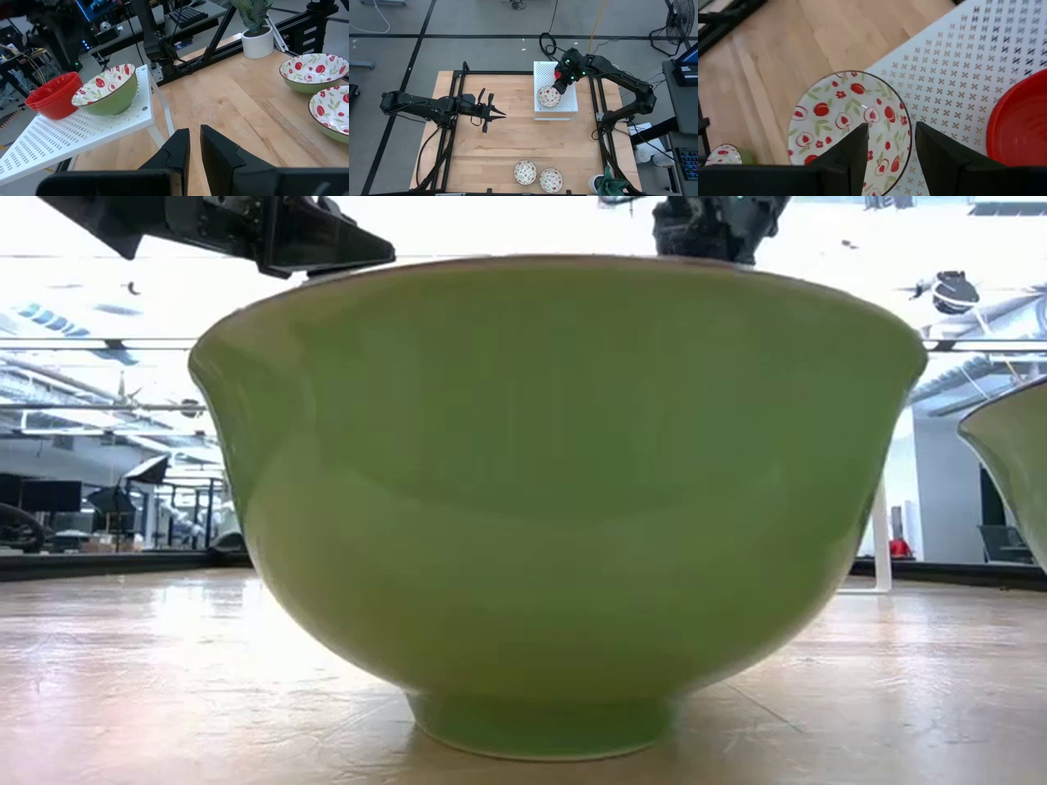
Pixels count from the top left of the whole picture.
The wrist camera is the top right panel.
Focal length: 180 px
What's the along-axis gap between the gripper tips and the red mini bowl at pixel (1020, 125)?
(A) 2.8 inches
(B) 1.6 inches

B

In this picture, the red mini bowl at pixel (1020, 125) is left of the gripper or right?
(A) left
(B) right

B

